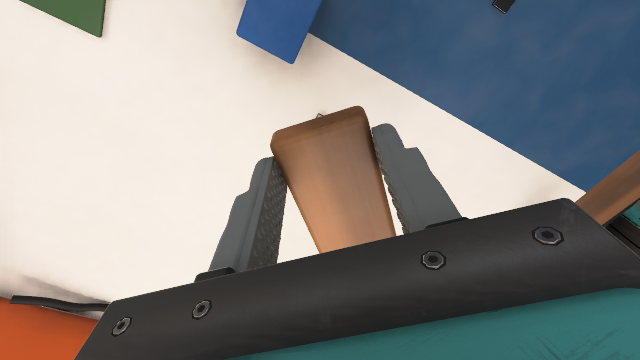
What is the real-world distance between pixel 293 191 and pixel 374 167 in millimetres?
45

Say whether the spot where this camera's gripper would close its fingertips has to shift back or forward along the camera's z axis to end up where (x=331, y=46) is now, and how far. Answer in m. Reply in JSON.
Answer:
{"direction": "forward", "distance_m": 0.128}

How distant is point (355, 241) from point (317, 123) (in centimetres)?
7.7

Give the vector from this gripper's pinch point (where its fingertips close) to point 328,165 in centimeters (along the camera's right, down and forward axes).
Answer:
(0.1, 0.4, -0.4)

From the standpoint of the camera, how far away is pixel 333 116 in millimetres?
144

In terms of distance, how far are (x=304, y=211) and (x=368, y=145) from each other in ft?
0.171

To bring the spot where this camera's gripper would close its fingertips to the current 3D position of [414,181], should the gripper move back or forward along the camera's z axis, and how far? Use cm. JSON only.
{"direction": "back", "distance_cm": 5.4}

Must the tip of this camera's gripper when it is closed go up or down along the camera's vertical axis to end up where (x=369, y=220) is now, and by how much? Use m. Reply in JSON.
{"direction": "down", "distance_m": 0.035}

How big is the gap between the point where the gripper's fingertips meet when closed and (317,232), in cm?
4.8

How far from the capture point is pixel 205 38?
0.275 m

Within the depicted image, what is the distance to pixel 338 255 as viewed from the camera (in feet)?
0.215

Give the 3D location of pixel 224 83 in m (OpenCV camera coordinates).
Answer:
(-0.097, -0.098, 0.298)

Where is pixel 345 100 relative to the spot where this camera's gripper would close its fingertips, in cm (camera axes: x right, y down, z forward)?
(2.3, -7.2, 15.7)

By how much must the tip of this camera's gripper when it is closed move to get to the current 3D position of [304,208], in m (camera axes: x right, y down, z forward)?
(-0.012, 0.027, 0.011)

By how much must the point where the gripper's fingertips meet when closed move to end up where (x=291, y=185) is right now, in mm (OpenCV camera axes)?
(-19, 14, 3)

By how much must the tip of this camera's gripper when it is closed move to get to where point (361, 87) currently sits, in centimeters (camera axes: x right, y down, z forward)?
(3.9, -8.4, 15.0)

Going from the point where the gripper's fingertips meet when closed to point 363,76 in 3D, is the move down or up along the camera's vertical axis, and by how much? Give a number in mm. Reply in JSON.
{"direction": "up", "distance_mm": 93}

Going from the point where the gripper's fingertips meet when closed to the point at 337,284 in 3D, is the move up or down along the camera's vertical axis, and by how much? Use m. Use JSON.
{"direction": "down", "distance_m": 0.033}

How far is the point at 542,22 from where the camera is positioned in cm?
27.2

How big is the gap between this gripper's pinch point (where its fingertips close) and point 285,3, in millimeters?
139
